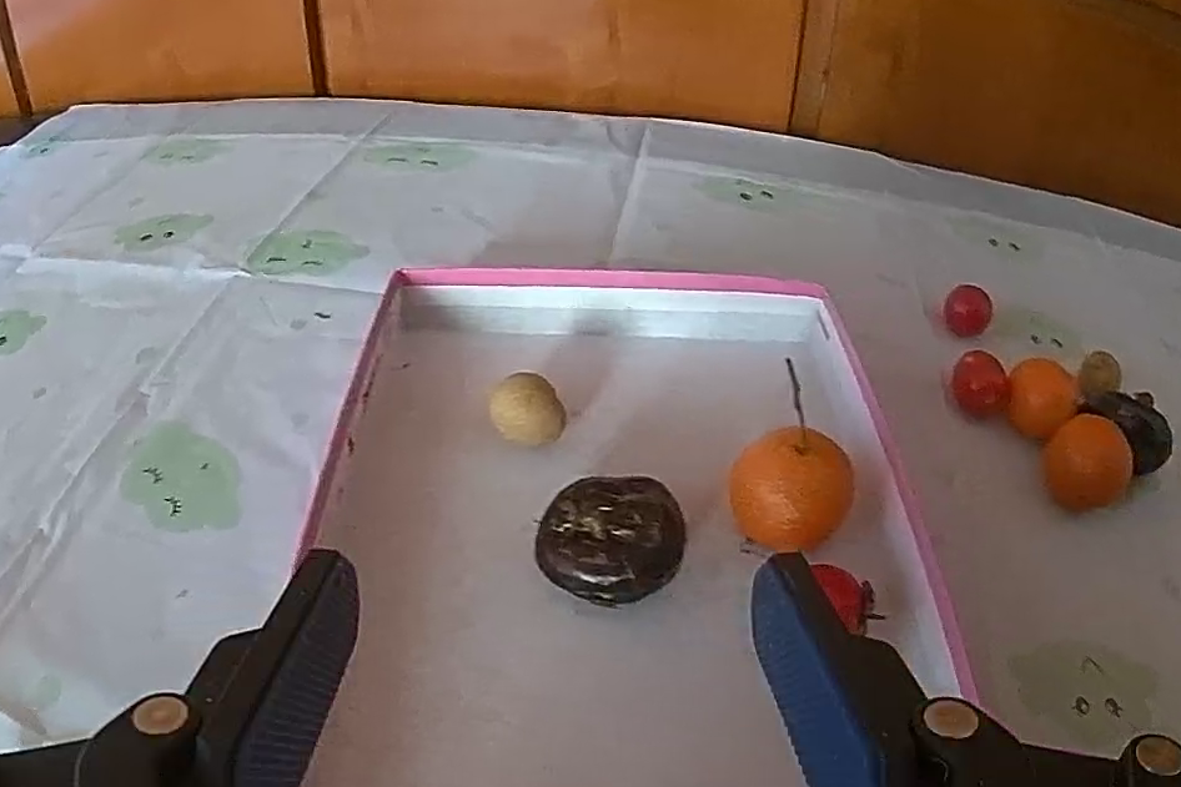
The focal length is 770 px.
Question: Give me the width of the dark fruit at 612,538, please.
Answer: 0.045 m.

Question: Range to the pink-rimmed tray at 408,288?
Answer: 0.321 m.

Question: What is the Euclidean distance between the small tan fruit at 527,407 and the dark fruit at 612,538?
Answer: 0.064 m.

